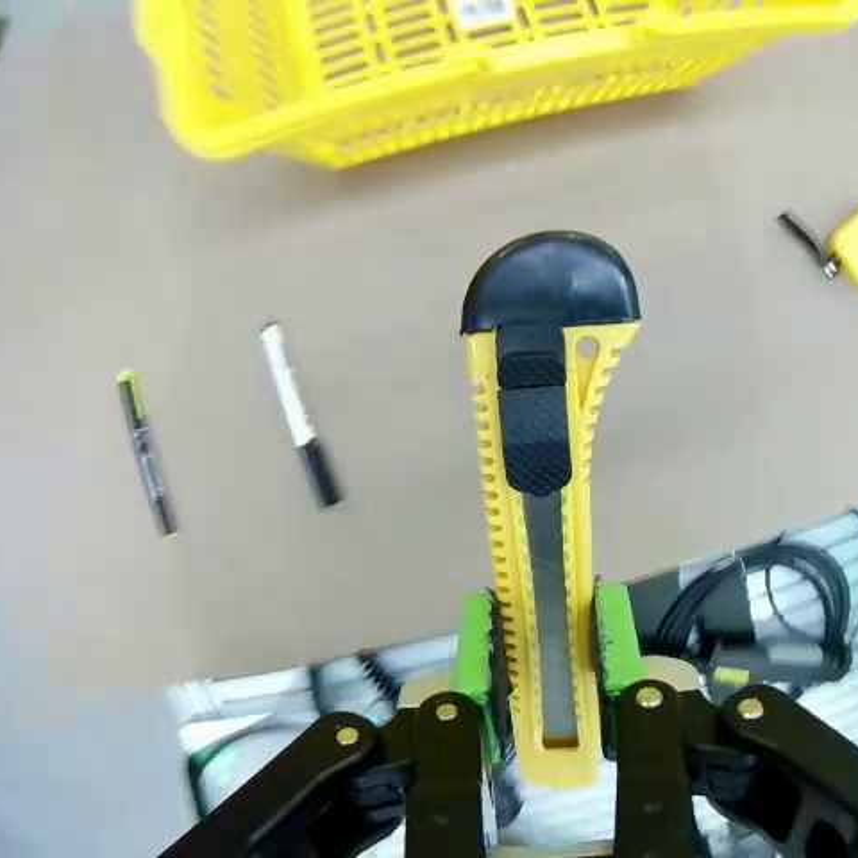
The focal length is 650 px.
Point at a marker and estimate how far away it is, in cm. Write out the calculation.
Pixel: (317, 465)
Endpoints: (265, 325), (330, 505)
Apparent size = √((330 − 265)² + (505 − 325)²) = 191 px
Physical size ≈ 13.7 cm
Distance = focal length × physical size / apparent size = 650 × 13.7 / 191 = 46.6 cm
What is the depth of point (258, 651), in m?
0.478
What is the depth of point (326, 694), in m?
0.624
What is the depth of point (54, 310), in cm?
42.7
